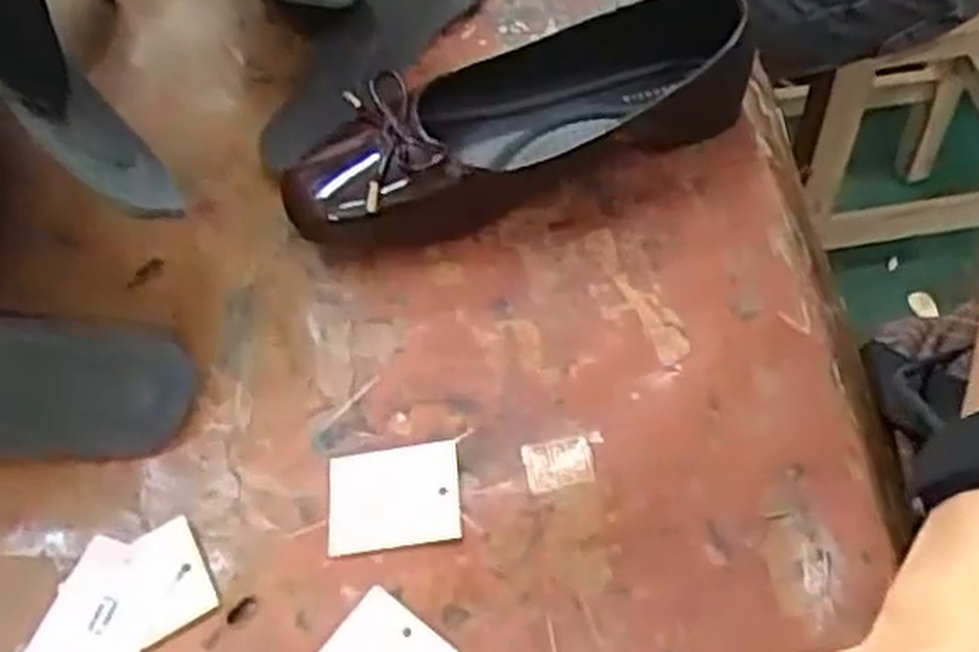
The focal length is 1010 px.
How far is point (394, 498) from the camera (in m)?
0.389
